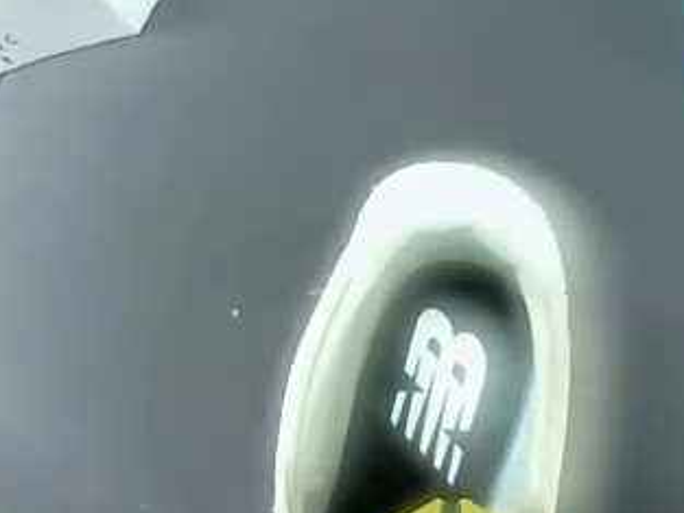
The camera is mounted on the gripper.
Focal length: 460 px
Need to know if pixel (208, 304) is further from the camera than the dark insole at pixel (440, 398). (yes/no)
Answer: yes
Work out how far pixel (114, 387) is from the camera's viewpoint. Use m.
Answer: 0.239 m
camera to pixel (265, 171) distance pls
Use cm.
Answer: 23.7 cm
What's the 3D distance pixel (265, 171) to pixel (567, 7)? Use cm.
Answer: 19.2 cm
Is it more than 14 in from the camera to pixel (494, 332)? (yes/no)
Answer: no
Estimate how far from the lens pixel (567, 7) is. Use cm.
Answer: 21.9 cm
